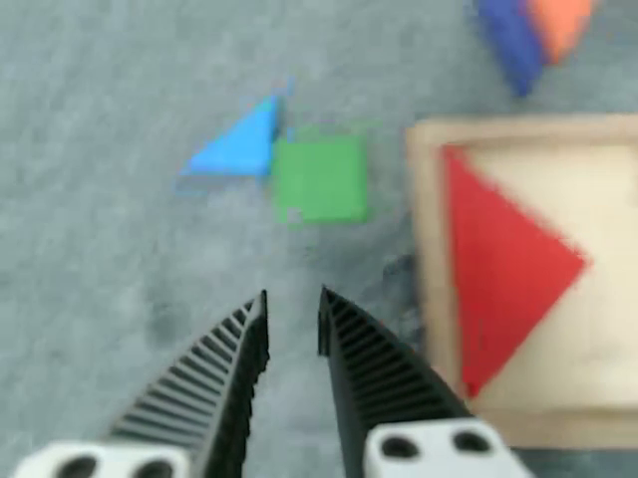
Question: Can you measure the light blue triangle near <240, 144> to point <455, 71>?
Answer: About 8.1 cm.

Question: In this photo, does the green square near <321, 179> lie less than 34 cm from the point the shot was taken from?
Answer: Yes.

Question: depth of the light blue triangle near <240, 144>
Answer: About 15.6 cm.

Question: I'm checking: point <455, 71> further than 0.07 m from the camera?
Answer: Yes.

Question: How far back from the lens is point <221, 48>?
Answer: About 17.1 cm.

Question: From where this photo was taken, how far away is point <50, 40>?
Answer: About 17.1 cm.

